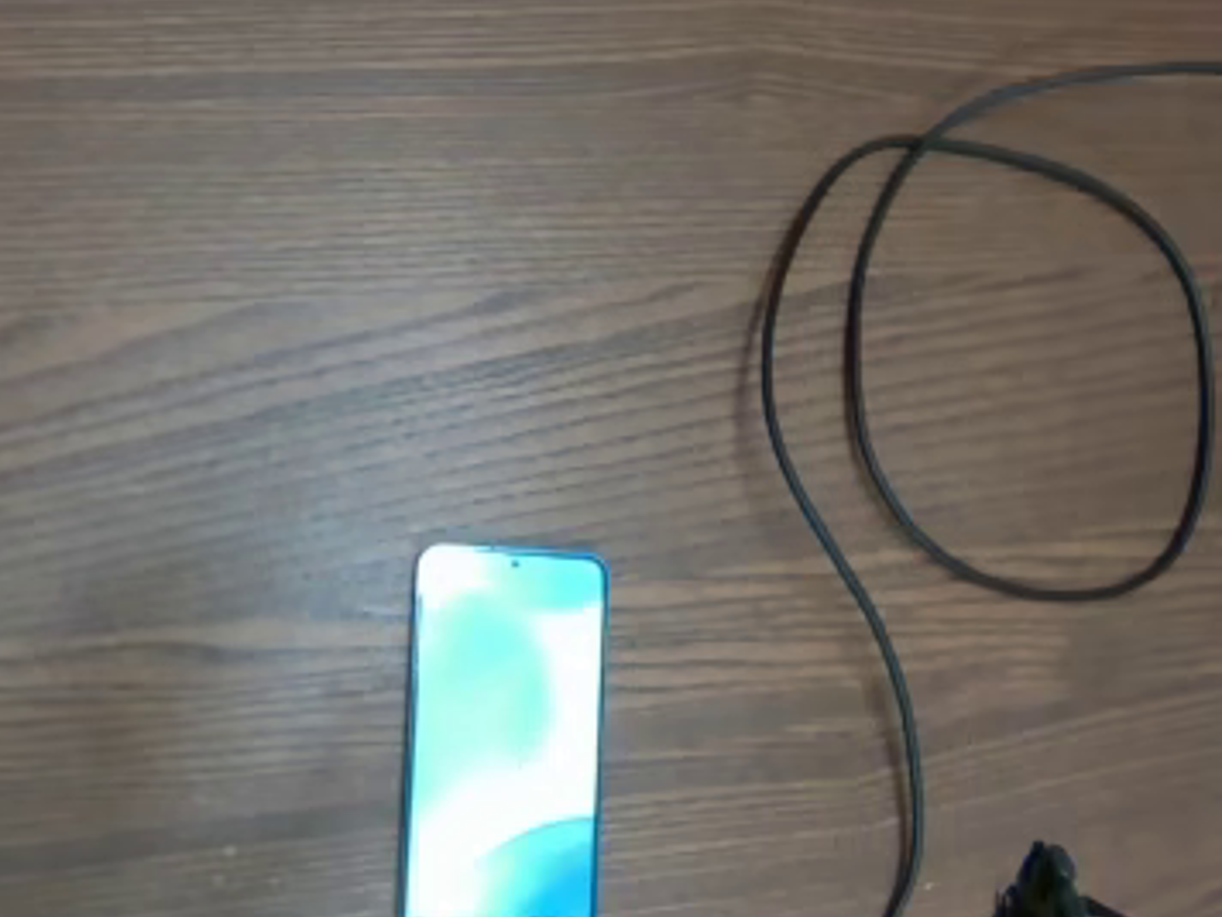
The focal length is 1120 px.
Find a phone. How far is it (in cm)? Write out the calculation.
Location: (509, 602)
Endpoints: (411, 754), (596, 761)
Apparent size = sqrt((596 - 411)^2 + (761 - 754)^2) = 185 px
True size ≈ 7.2 cm
Distance = focal length * true size / apparent size = 1120 * 7.2 / 185 = 43.6 cm
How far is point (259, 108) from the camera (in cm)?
43.6
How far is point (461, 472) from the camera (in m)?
0.441
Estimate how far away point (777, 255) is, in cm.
47.8
